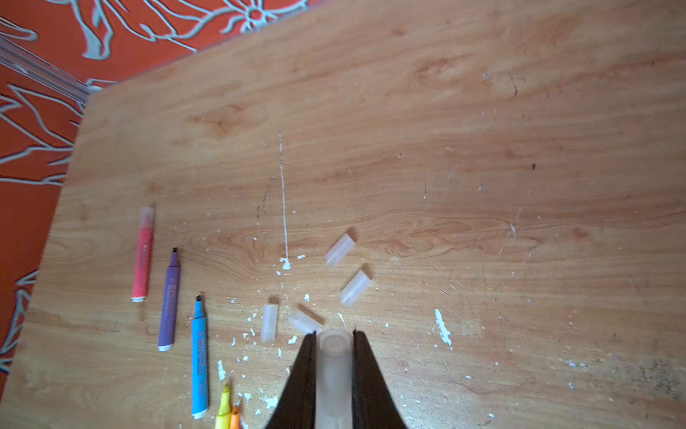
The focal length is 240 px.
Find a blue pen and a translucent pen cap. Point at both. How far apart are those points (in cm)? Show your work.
Blue pen: at (201, 403), depth ≈ 27.3 cm
Translucent pen cap: at (344, 245), depth ≈ 25.8 cm
Gap in the image plane ≈ 23.5 cm
Depth gap = 27.3 − 25.8 = 1.5 cm
Straight-line distance = √(gap in the image plane² + depth gap²) = √(23.5² + 1.5²) = 23.5 cm
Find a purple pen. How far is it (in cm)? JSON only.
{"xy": [168, 324], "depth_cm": 31.7}
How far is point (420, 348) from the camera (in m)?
0.220
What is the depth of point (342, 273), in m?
0.261
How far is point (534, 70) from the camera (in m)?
0.241
